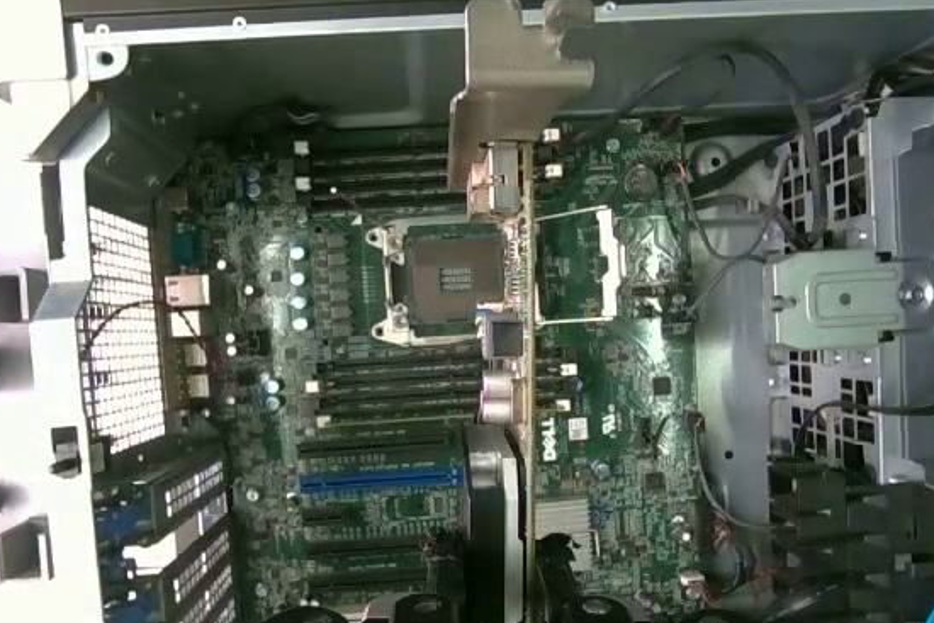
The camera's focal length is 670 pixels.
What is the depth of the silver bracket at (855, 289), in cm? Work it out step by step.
Real span ≈ 4.9 cm
Edges: (853, 249), (858, 347)
Span in the image = √((858 − 853)² + (347 − 249)²) = 98 px
Distance = focal length × real span ÷ span in the image = 670 × 4.9 ÷ 98 = 33.5 cm
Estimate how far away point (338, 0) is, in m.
0.246
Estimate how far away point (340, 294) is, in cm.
39.4
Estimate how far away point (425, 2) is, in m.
0.248
